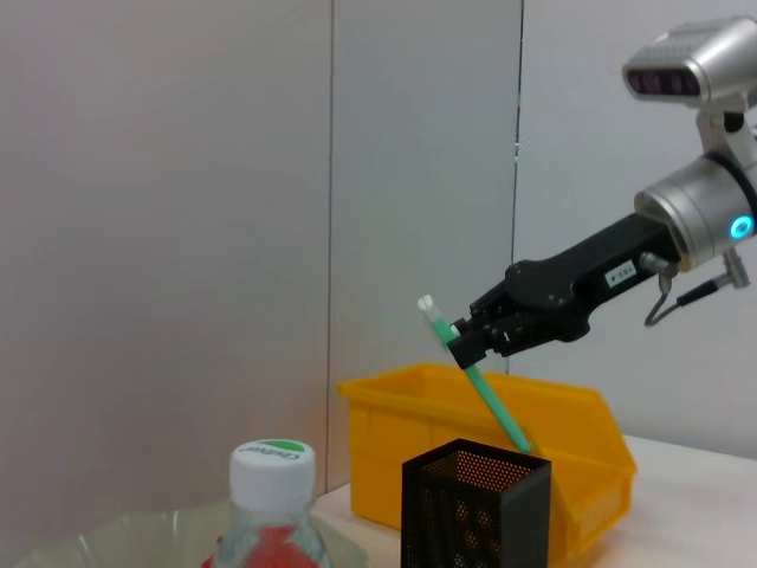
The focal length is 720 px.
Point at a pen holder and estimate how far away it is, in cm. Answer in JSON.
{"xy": [474, 497], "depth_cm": 42.7}
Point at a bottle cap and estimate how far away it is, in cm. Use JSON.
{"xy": [272, 470], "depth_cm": 25.2}
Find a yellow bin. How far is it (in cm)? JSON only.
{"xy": [411, 411], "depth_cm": 57.8}
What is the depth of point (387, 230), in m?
0.741
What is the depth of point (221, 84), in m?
0.538
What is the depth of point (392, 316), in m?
0.762
